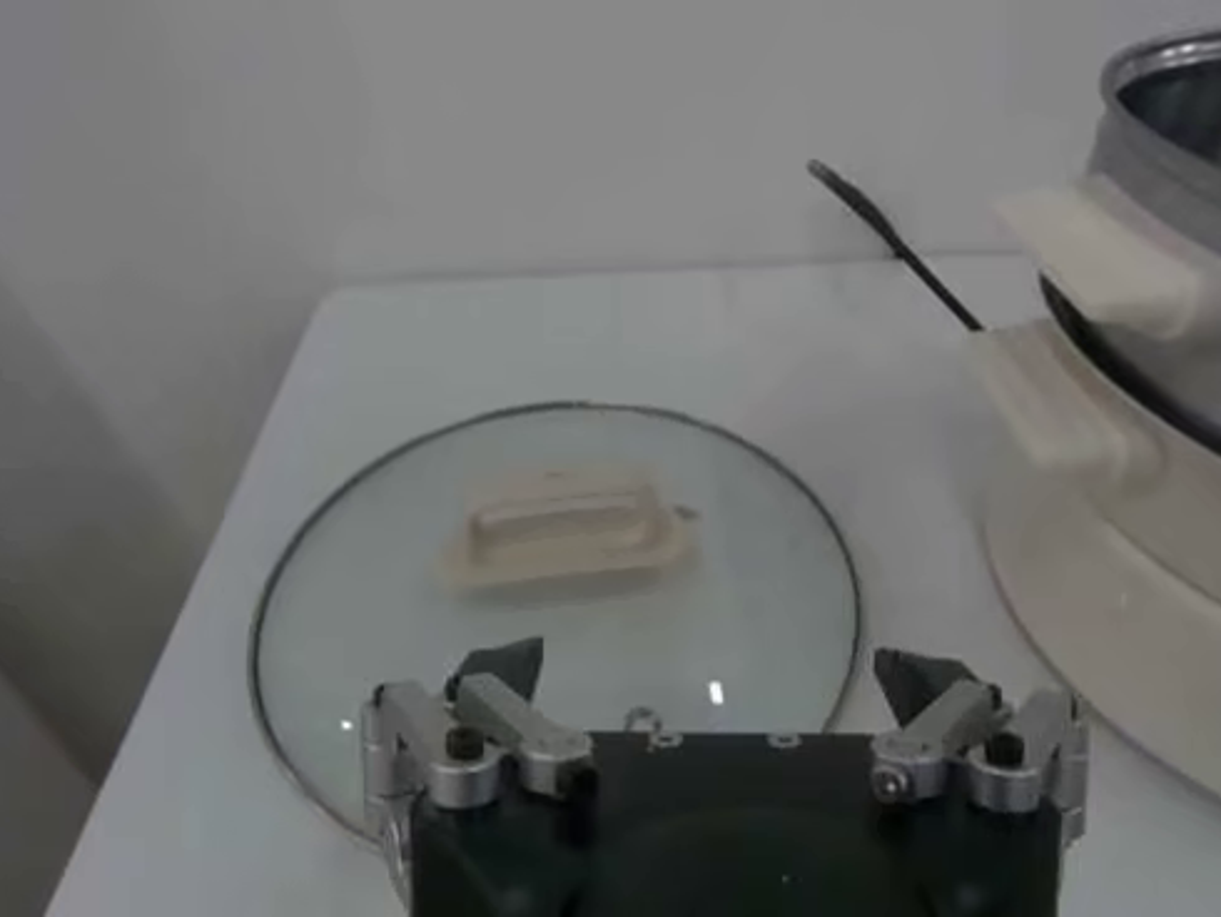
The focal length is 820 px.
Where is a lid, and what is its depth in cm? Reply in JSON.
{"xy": [594, 527], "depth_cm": 35.9}
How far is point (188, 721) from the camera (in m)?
0.337
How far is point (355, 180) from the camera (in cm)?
56.5
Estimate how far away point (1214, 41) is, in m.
0.340
